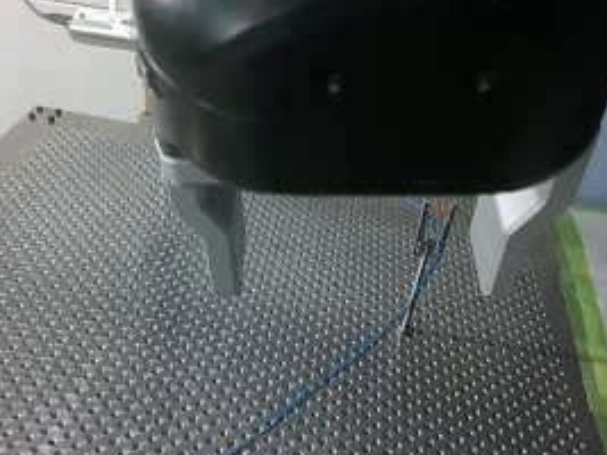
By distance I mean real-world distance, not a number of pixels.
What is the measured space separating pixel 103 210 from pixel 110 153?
155 millimetres

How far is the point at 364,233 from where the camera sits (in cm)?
93.7

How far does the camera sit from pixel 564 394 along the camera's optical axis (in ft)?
2.361

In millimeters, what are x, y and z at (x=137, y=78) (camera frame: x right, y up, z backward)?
(-372, 334, -1572)

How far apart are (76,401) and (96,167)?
1.448 ft

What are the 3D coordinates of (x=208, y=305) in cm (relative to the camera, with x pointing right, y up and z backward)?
(-10.6, -8.7, -76.5)

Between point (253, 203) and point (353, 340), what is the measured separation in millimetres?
291

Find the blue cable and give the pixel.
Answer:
(319, 383)

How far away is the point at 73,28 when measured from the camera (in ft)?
2.385

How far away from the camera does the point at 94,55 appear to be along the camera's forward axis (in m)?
1.552

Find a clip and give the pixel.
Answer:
(433, 226)

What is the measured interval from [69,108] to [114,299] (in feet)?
3.292

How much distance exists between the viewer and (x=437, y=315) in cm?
80.7

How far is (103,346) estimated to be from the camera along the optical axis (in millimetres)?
689

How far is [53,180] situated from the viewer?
3.079ft

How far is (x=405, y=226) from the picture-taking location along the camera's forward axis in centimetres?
96.3

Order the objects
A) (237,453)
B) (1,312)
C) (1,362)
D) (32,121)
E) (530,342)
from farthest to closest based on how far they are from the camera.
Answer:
(32,121) → (530,342) → (1,312) → (1,362) → (237,453)

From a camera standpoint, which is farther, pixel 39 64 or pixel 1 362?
pixel 39 64

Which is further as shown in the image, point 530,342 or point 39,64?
point 39,64
